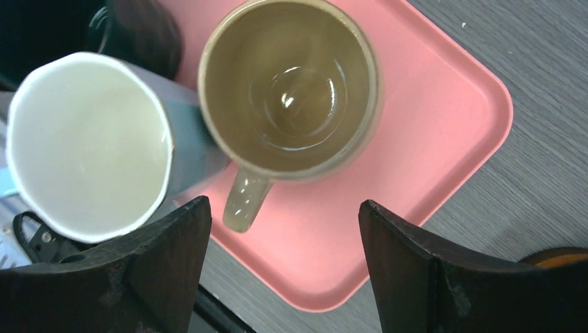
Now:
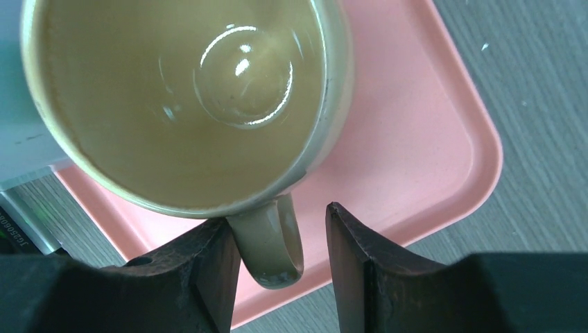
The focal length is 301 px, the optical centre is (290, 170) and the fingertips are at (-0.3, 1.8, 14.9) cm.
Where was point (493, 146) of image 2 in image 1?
[499, 88]
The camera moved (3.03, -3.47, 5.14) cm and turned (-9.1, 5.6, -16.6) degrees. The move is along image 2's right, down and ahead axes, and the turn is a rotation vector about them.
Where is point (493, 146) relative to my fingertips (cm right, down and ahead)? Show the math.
In image 1: (499, 88)
Lens distortion: small
Corrected for the turn = (499, 88) rotated by (9.1, -5.6, 16.6) degrees = (486, 101)
Shift in y = 101 − 146 = -45 px
Pixels from centre = 101 − 170 = -69 px
Depth = (focal length × move down − pixels from centre × move ahead) ÷ shift = (301 × (-3.47) − (-69) × 5.14) ÷ (-45) = (-1044.47 − (-354.66)) ÷ (-45) = -689.81 ÷ (-45) = 15.3 cm
Right of the camera ≈ 10.5 cm
Down from the camera ≈ -1.2 cm
Offset = (right, down, depth) − fingertips = (10.5, -1.2, 15.3) − (-0.3, 1.8, 14.9) = (10.8, -3.0, 0.4) cm
Between the fingers? no
